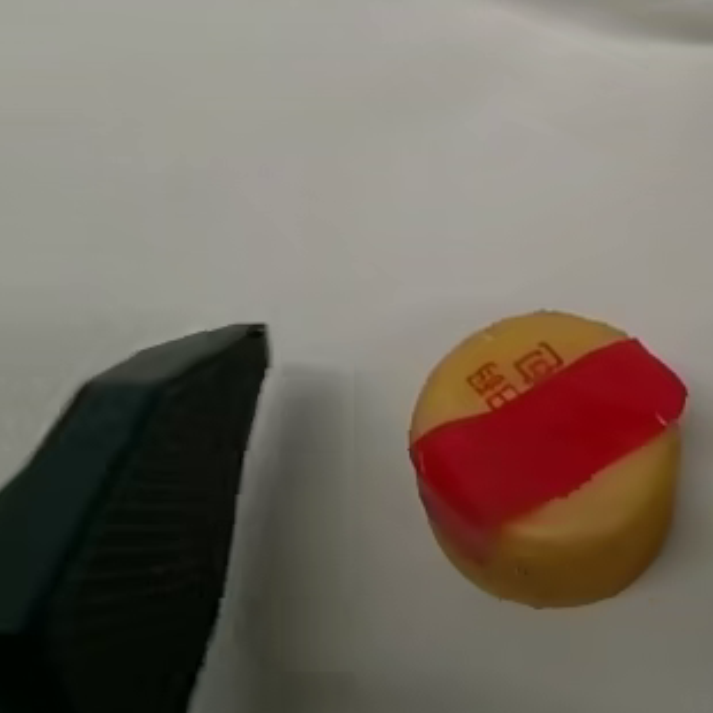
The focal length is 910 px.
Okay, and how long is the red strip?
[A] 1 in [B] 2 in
[A]
